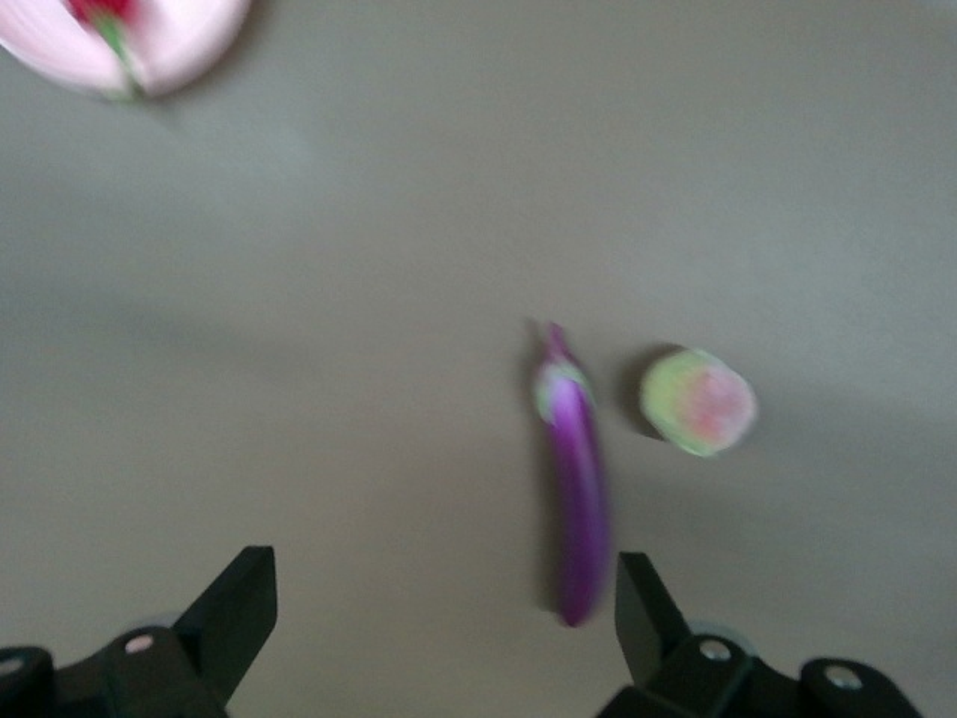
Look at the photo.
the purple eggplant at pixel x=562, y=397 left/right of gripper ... right
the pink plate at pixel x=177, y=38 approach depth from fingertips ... 24.3 centimeters
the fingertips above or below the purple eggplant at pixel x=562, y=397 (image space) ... below
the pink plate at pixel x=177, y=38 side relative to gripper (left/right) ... left
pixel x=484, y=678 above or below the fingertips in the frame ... below
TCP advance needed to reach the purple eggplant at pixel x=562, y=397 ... 25.7 centimeters
